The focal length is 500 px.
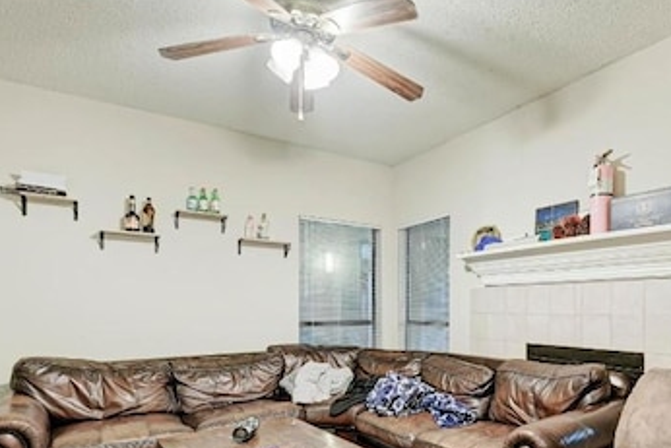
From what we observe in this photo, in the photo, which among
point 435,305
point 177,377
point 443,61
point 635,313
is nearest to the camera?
point 635,313

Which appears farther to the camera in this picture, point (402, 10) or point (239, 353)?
point (239, 353)

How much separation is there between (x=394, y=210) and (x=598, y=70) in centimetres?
264

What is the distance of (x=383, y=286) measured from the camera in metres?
5.21

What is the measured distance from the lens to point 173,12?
3.01 meters

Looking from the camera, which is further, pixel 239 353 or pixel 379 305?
pixel 379 305

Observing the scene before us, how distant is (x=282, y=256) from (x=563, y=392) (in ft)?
9.64

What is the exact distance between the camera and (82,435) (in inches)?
122

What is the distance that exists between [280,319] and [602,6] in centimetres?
354

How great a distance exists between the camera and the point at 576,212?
3105 mm

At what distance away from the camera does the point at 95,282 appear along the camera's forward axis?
4.18 meters

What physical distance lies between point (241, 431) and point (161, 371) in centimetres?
146

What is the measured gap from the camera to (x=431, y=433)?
2.73 metres

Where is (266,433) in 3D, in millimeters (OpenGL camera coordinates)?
(-360, -1171, -2776)

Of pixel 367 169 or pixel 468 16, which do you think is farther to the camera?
pixel 367 169

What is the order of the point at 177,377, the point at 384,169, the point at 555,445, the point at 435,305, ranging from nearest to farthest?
the point at 555,445
the point at 177,377
the point at 435,305
the point at 384,169

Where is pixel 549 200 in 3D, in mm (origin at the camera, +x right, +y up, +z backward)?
(1535, 173, -3361)

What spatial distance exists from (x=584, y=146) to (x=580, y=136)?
8 centimetres

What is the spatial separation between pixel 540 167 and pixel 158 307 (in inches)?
125

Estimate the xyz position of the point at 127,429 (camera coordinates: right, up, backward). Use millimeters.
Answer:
(-1212, -1263, -3209)

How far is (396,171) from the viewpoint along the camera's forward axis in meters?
5.37

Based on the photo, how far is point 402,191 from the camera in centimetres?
523

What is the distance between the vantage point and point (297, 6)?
250 cm
